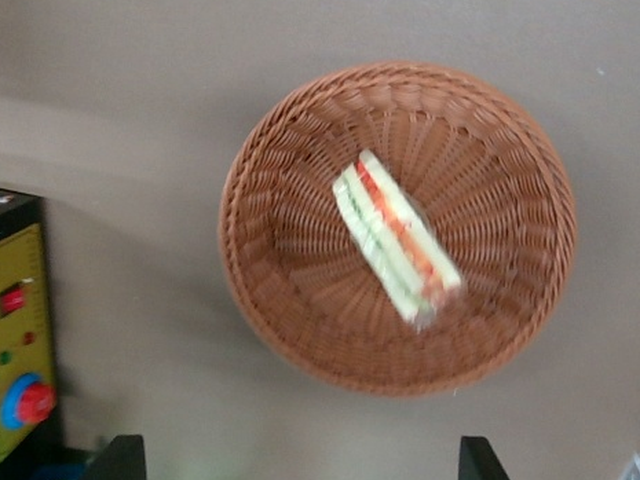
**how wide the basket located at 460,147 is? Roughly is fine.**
287 millimetres

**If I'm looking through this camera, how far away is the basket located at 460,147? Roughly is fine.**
444 millimetres

